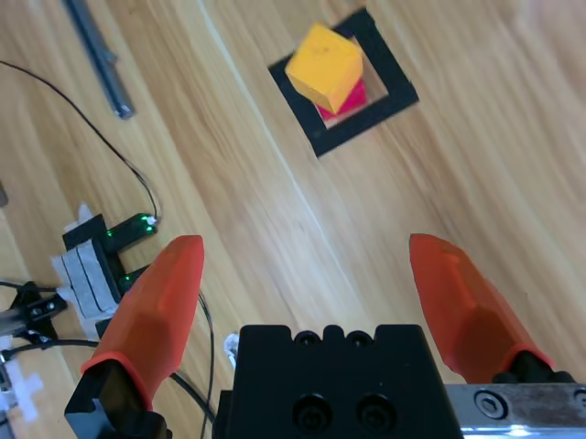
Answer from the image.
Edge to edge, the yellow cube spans 2.0 inches.
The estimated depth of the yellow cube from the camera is 9.8 inches.
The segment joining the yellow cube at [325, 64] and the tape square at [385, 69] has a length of 3.7 inches.
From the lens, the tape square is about 12.5 inches away.
